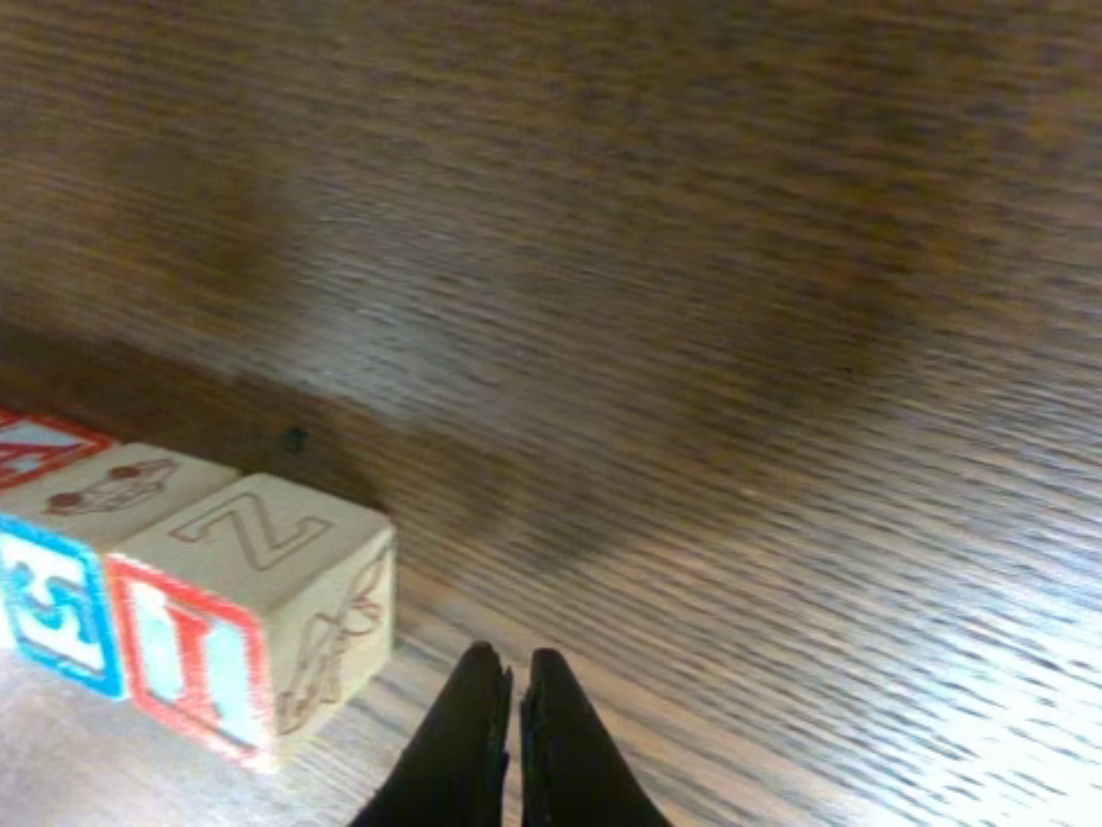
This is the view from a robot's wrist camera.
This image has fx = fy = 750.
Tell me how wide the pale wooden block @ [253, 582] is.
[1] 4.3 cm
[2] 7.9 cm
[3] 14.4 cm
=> 1
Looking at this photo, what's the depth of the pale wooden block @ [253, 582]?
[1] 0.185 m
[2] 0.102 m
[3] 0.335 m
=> 2
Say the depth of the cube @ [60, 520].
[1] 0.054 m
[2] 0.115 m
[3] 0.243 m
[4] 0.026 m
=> 2
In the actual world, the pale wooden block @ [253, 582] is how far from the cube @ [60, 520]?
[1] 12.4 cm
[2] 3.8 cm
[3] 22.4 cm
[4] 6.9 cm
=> 2
